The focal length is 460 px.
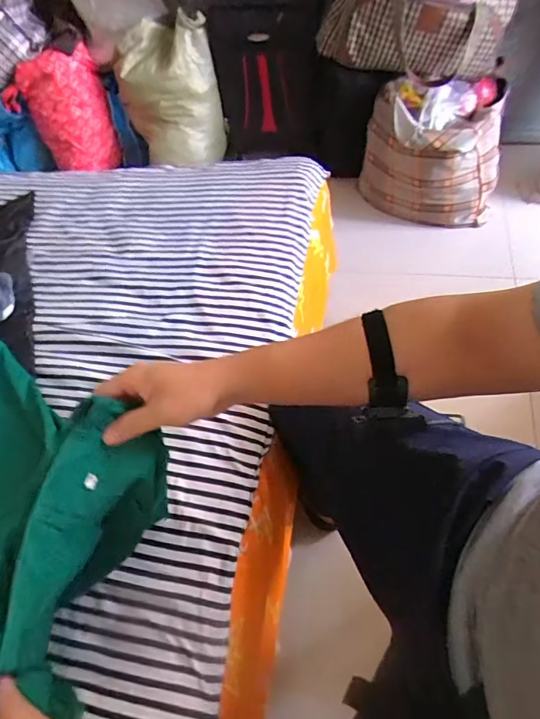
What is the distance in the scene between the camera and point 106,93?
1.66m

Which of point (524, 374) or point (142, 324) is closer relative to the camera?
point (524, 374)

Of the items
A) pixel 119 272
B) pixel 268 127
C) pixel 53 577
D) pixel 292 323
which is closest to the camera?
pixel 53 577

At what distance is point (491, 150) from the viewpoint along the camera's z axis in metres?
1.37

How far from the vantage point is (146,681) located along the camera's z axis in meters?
0.55

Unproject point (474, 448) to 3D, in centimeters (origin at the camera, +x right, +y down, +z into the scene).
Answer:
(23.7, 10.2, 53.7)

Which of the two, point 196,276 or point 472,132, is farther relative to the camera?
point 472,132

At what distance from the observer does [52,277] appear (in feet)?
3.16

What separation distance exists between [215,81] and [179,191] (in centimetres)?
77.6

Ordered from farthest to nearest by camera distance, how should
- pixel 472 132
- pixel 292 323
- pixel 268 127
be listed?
pixel 268 127 > pixel 472 132 > pixel 292 323

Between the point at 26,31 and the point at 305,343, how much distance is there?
5.806 feet

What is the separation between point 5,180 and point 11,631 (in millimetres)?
1150

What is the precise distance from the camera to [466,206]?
146.5 centimetres

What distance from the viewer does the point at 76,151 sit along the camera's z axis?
181.6cm

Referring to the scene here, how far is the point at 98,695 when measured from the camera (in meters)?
0.55

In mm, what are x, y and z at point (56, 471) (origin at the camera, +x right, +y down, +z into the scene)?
(-183, 96, 397)

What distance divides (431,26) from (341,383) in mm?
1291

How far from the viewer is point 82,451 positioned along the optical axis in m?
0.41

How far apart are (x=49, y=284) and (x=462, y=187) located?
1.20 m

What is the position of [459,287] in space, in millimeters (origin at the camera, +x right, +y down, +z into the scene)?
(579, -221, 1421)

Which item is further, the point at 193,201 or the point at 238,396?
the point at 193,201

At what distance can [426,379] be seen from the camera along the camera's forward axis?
1.398 feet

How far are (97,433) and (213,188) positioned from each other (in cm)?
77.2
